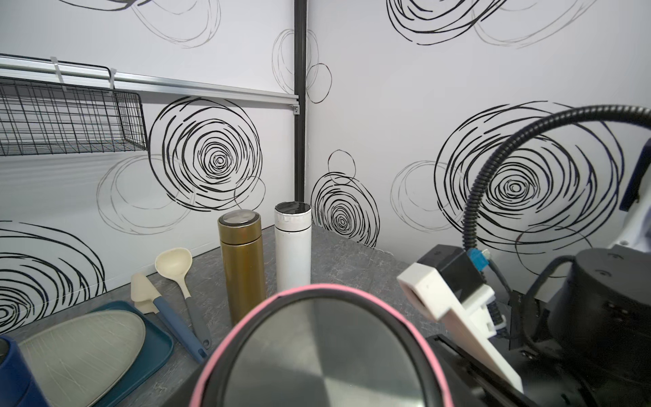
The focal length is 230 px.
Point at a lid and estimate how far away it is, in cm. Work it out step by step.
Pixel: (292, 215)
Edges: (274, 216), (311, 216)
Size in the image = 311 - 274 = 37 px
Real size ≈ 5.9 cm
Distance from the camera = focal length · real size / size in the image = 230 · 5.9 / 37 = 36.7 cm
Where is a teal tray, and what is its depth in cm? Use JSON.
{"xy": [157, 349], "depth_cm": 38.3}
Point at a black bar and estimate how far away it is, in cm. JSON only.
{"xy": [297, 192], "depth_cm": 94.0}
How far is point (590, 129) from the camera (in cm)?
42.3
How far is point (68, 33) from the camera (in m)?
0.412
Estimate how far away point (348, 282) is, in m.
0.567
